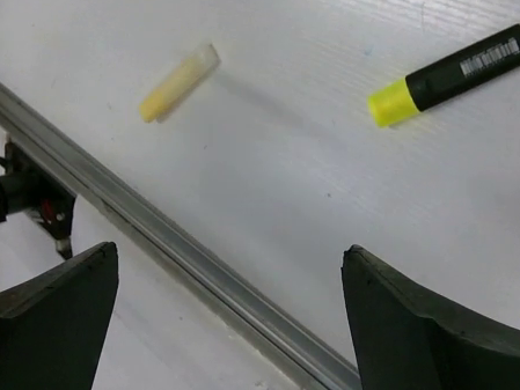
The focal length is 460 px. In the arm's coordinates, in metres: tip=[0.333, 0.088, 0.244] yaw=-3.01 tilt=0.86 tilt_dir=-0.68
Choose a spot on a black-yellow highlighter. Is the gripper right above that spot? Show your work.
Black-yellow highlighter: at (505, 50)
Where the gripper would land: (443, 150)
Offset right in the picture: about 0.033 m
Offset up in the picture: about 0.067 m
Picture right, in the arm's axes = (cos(yaw), sin(yaw)) = (cos(-3.01), sin(-3.01)) = (-0.991, -0.131)
Picture up, in the arm's axes = (-sin(yaw), cos(yaw)) = (0.131, -0.991)
Move = offset right * picture right + offset up * picture up = 0.033 * (-0.991, -0.131) + 0.067 * (0.131, -0.991) = (-0.024, -0.071) m
New position = tip + move = (0.333, 0.088) + (-0.024, -0.071) = (0.309, 0.017) m
Length of the move = sqrt((-0.024)^2 + (-0.071)^2) = 0.075 m
Lined up (within 0.02 m)? 0.075 >= 0.02, so no
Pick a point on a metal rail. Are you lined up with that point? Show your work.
Metal rail: at (327, 377)
Where the gripper would land: (443, 150)
Offset right in the picture: about -0.083 m
Offset up in the picture: about -0.238 m
Picture right, in the arm's axes = (cos(yaw), sin(yaw)) = (cos(-3.01), sin(-3.01)) = (-0.991, -0.131)
Picture up, in the arm's axes = (-sin(yaw), cos(yaw)) = (0.131, -0.991)
Move = offset right * picture right + offset up * picture up = -0.083 * (-0.991, -0.131) + (-0.238) * (0.131, -0.991) = (0.051, 0.247) m
New position = tip + move = (0.333, 0.088) + (0.051, 0.247) = (0.384, 0.335) m
Length of the move = sqrt(0.051^2 + 0.247^2) = 0.252 m
Lined up (within 0.02 m)? 0.252 >= 0.02, so no
